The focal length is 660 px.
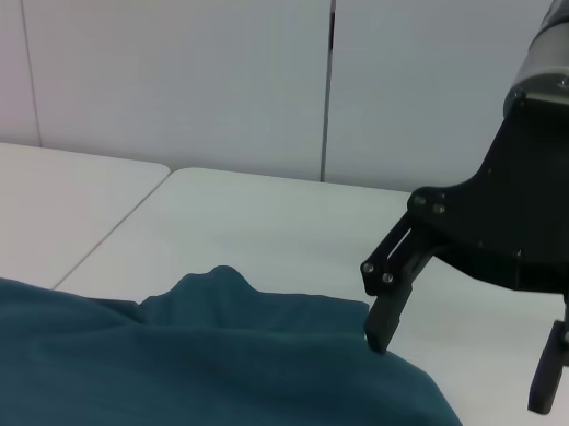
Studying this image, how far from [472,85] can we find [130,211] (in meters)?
0.41

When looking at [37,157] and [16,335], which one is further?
[37,157]

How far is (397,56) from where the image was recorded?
2.479ft

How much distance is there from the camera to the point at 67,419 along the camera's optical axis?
45.7 centimetres

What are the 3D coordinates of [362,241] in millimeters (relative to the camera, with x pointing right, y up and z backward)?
(82, -30, -697)

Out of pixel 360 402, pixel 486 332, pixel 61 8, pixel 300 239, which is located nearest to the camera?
pixel 360 402

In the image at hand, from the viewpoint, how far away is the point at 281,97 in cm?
80.5

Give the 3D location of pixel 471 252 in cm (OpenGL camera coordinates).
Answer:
(9.1, -2.0, -32.7)

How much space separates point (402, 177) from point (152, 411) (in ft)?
1.52

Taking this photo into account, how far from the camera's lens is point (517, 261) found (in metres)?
0.31

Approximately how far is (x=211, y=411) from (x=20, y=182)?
1.517ft

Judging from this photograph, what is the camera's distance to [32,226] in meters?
0.70

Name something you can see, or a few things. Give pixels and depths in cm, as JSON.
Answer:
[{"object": "shirt", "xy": [190, 377], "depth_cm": 49.6}]

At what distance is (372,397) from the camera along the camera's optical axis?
47.6 cm

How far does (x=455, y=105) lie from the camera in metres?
0.77

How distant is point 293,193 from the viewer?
0.80 metres

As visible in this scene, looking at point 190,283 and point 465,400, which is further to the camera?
point 190,283

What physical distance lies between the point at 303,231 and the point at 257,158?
6.72 inches
